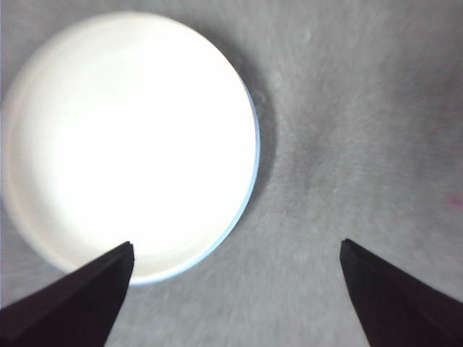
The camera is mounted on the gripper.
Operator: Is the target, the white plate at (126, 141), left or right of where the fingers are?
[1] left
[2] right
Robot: 1
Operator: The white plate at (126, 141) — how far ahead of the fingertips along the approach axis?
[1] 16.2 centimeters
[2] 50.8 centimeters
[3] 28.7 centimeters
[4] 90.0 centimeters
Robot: 1
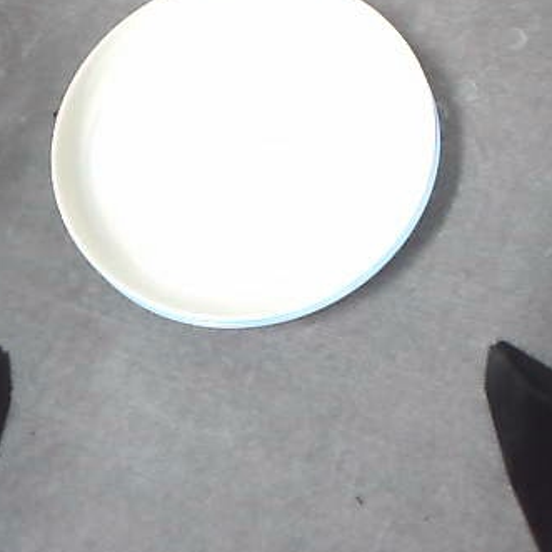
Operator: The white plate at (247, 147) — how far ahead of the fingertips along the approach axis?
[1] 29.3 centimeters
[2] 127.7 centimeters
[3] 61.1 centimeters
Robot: 1
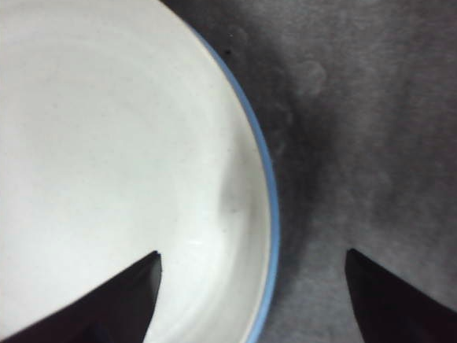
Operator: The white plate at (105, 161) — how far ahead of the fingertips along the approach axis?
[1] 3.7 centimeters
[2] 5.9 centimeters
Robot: 2
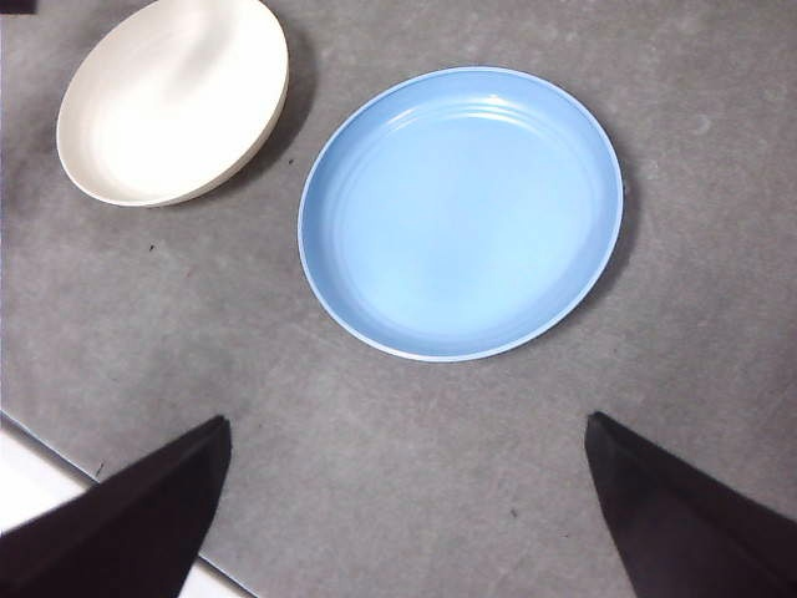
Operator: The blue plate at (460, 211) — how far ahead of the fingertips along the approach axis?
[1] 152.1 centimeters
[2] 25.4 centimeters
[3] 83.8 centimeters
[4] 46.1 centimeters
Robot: 2
